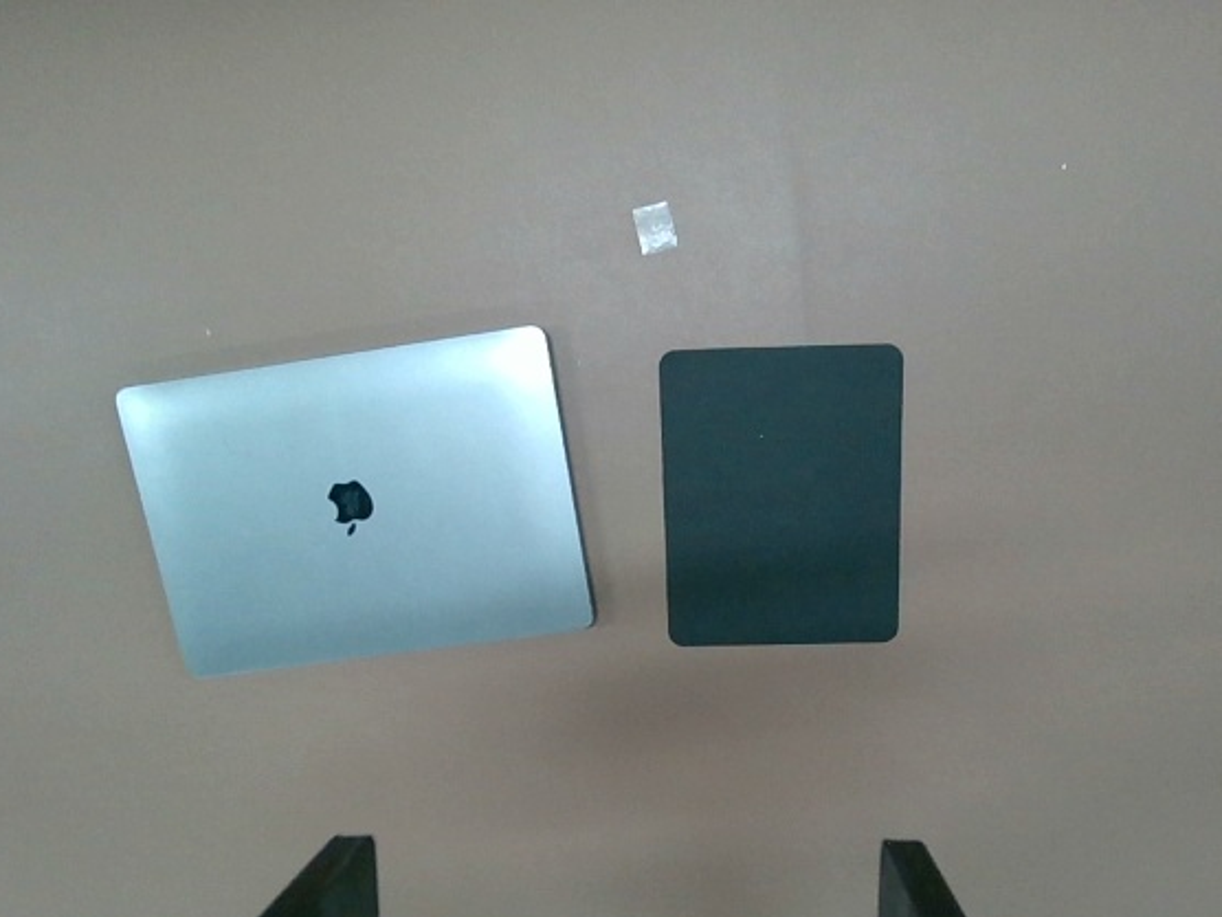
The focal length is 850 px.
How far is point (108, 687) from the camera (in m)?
0.636
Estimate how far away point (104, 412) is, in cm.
59.1
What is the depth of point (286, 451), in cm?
58.2
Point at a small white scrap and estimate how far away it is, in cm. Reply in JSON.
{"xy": [649, 218], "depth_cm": 55.1}
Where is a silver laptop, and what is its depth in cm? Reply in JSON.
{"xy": [365, 504], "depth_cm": 58.8}
